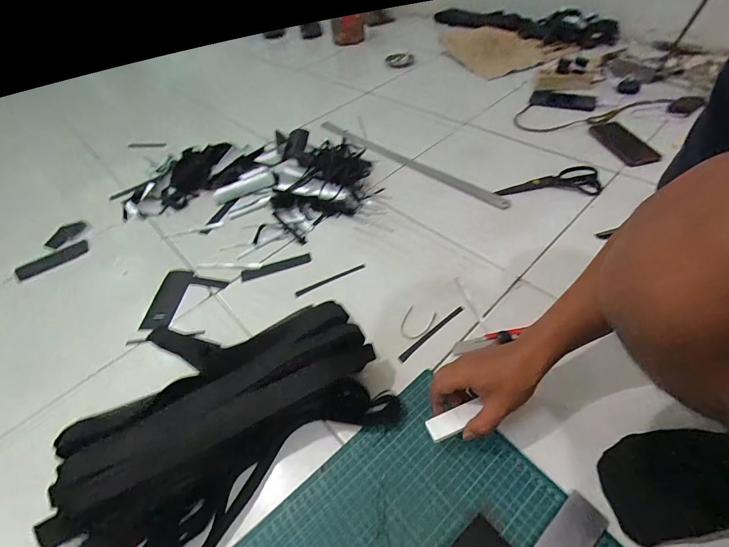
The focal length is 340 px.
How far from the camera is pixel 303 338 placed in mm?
454

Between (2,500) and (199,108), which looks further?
(199,108)

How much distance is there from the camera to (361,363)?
0.475m

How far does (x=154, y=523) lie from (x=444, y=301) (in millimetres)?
493

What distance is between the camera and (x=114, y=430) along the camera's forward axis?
44.8 cm

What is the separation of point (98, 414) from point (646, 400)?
2.465 ft

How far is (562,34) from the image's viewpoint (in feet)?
4.018

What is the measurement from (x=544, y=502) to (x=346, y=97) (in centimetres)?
117.6

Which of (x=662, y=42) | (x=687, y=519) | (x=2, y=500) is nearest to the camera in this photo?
(x=687, y=519)

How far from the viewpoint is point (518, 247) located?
0.652 metres

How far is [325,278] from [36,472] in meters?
0.492

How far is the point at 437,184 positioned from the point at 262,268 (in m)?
0.424

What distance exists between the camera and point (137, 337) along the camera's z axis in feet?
1.988

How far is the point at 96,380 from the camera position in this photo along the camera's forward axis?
0.554 meters

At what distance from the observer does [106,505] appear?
40.9cm

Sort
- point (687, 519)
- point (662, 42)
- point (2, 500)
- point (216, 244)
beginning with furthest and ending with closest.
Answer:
1. point (662, 42)
2. point (216, 244)
3. point (2, 500)
4. point (687, 519)

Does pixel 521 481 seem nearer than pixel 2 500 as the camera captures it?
Yes

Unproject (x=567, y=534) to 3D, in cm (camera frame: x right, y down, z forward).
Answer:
(21.8, 28.1, 37.1)

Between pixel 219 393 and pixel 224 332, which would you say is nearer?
pixel 219 393

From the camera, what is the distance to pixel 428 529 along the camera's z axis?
0.391 metres

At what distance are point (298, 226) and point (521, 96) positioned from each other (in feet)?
2.688

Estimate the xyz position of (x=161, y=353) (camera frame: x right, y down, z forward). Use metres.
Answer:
(-0.336, 0.133, 0.572)

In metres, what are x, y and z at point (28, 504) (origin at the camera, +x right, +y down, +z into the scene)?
(-0.438, 0.301, 0.449)
